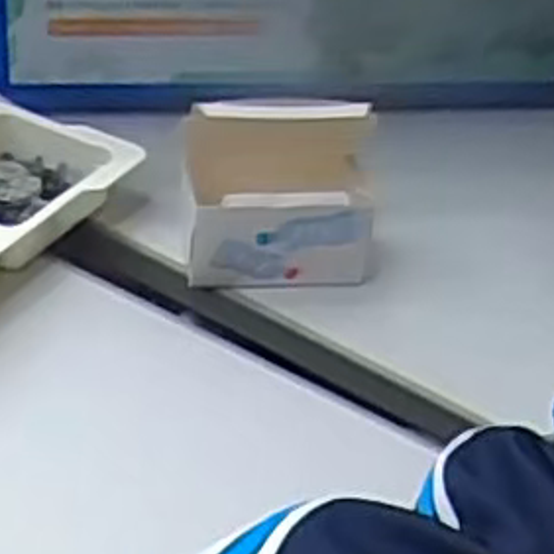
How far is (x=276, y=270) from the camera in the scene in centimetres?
59.6

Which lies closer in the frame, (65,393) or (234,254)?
(65,393)

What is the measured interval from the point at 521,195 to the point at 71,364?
29.8 centimetres

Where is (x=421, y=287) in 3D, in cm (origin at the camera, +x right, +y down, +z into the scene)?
(7.2, 0.6, 61.6)

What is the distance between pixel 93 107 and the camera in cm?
72.0

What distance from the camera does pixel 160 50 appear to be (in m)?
0.70

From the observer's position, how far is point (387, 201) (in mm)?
668

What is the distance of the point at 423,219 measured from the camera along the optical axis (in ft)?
2.16

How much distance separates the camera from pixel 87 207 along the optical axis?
2.038ft

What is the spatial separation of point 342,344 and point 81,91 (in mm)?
238

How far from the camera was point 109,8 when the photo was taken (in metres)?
0.68

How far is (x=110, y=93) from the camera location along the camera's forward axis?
716 millimetres

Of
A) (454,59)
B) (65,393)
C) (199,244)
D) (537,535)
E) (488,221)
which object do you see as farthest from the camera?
(454,59)

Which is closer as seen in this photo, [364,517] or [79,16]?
[364,517]

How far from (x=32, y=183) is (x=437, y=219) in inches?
8.48

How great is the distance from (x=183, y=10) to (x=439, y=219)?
0.607 ft

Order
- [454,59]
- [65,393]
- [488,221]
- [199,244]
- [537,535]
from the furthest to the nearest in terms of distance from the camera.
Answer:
[454,59], [488,221], [199,244], [65,393], [537,535]

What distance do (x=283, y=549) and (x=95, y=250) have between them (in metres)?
0.27

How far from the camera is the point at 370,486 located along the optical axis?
516 mm

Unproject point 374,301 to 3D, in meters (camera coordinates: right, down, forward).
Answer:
(0.048, 0.012, 0.604)

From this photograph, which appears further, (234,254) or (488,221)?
(488,221)

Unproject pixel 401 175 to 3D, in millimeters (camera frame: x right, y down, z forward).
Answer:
(70, -57, 697)

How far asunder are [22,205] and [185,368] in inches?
5.44
